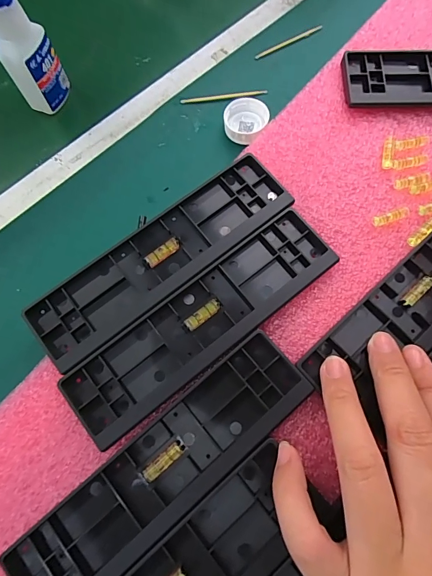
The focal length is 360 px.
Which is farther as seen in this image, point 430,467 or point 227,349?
point 227,349

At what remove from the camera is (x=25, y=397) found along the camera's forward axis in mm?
186

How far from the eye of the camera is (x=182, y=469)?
0.17 metres

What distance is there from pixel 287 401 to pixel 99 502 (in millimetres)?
104

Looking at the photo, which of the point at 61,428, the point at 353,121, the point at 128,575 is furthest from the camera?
the point at 353,121

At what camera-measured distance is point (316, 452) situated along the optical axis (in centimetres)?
18.0

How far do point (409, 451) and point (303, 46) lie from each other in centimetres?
28.6

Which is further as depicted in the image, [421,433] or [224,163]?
[224,163]

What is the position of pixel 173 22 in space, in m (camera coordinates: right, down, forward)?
(-0.043, -0.272, 0.365)

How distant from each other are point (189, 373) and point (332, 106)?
0.20m

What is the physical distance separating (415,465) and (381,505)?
21 mm

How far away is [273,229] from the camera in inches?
8.15

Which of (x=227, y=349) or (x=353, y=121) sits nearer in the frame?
(x=227, y=349)

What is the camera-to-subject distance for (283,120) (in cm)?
23.4

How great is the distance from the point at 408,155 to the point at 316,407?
16.6cm

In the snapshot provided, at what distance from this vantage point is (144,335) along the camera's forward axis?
7.70 inches

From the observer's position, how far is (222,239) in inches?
8.03

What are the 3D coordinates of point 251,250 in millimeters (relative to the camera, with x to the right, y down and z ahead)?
(21, -22, 211)

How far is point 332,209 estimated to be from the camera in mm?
217

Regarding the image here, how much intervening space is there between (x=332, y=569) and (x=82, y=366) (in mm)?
139

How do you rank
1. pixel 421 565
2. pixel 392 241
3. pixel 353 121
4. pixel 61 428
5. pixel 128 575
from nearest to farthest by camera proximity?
pixel 421 565, pixel 128 575, pixel 61 428, pixel 392 241, pixel 353 121

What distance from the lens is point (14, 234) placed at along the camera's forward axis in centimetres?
23.1

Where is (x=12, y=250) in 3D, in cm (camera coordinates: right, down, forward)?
(-13.1, -2.4, 22.9)
